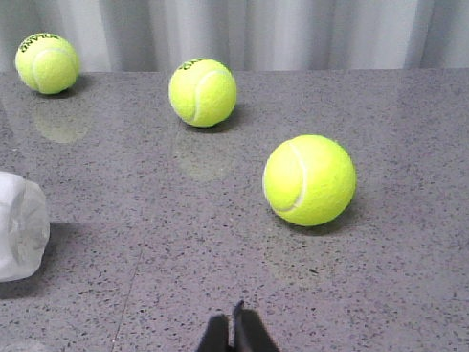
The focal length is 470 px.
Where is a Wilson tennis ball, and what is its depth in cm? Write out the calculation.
Location: (47, 62)
Edges: (20, 76), (73, 49)
Apparent size = sqrt((73 - 20)^2 + (76 - 49)^2) = 59 px
Actual size: about 6.6 cm
Depth = focal length * actual size / apparent size = 470 * 6.6 / 59 = 52.6 cm
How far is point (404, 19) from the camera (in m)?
0.577
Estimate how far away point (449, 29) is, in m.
0.592
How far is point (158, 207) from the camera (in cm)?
38.3
